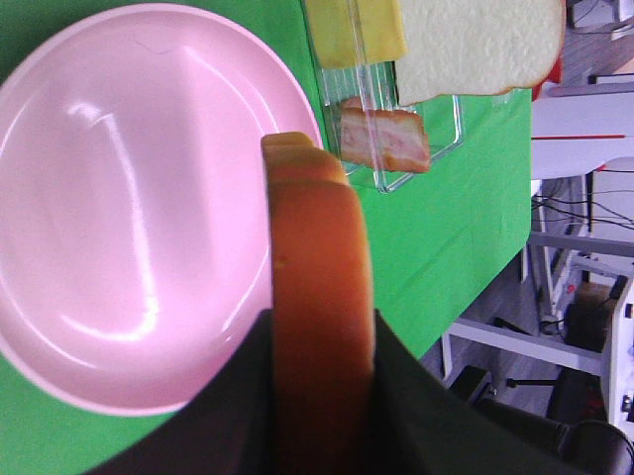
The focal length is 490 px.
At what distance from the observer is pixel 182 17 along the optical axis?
24.6cm

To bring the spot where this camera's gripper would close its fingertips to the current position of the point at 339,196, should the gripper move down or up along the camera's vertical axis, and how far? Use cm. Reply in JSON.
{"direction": "up", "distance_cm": 3.5}

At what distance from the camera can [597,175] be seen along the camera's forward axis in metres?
3.51

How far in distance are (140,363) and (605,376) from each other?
1.85m

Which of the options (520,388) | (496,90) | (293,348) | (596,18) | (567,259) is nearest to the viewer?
(293,348)

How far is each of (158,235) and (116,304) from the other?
0.138ft

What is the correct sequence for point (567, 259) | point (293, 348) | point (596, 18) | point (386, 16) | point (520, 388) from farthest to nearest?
1. point (567, 259)
2. point (520, 388)
3. point (596, 18)
4. point (386, 16)
5. point (293, 348)

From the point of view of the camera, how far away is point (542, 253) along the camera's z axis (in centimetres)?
311.1

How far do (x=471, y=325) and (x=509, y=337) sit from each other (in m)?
0.18

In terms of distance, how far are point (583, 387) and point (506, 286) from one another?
0.62 meters

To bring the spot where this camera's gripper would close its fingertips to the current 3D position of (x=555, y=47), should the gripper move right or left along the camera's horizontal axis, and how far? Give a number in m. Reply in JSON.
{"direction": "right", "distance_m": 0.172}

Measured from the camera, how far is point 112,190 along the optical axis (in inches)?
9.87

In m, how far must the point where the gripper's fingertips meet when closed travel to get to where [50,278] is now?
0.16

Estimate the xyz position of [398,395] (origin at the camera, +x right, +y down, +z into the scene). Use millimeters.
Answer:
(14, 29, 80)

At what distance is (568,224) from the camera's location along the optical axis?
11.281 feet

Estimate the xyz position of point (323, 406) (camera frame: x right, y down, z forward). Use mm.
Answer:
(1, 32, 82)

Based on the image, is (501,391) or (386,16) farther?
(501,391)

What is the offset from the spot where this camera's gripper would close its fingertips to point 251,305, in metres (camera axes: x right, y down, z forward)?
(-0.042, 0.027, 0.199)

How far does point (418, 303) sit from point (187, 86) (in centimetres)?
34.0

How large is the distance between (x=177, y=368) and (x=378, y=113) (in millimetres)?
207

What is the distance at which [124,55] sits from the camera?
9.63 inches

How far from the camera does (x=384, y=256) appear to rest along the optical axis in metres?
0.46

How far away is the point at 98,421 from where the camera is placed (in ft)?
0.85

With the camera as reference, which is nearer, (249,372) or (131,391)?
(249,372)

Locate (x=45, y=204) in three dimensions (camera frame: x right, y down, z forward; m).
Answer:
(-0.123, -0.005, 0.226)

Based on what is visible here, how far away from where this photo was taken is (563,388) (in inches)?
90.28

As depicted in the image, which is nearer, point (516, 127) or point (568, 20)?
point (516, 127)
